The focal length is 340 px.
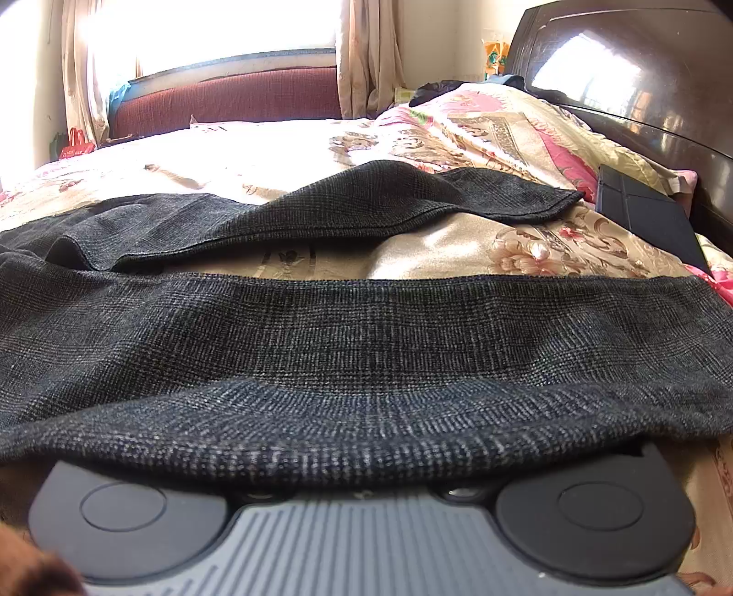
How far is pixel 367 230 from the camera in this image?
0.24m

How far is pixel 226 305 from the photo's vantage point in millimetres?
162

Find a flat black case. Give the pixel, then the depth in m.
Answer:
(642,211), 0.294 m

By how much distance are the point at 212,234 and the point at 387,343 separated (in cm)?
14.0

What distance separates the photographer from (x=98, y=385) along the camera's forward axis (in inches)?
4.42

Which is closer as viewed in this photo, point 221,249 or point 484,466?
point 484,466

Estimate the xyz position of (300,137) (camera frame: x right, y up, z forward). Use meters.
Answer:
(-0.128, 0.354, 0.642)

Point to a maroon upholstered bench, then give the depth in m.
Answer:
[229,101], 1.694 m

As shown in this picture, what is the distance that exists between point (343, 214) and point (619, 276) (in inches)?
8.62

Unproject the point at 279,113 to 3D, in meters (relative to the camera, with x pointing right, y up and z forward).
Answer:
(-0.495, 1.160, 1.763)

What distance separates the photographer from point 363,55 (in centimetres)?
162.7

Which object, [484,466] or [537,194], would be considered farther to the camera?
[537,194]

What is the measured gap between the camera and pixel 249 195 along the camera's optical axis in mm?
359

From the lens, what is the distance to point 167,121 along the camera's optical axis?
5.479ft

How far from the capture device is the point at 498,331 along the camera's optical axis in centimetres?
15.6

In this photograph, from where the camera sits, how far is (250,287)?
173 millimetres

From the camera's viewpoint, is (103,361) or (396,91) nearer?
(103,361)

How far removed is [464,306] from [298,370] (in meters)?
0.09

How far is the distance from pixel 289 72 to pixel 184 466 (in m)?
2.21
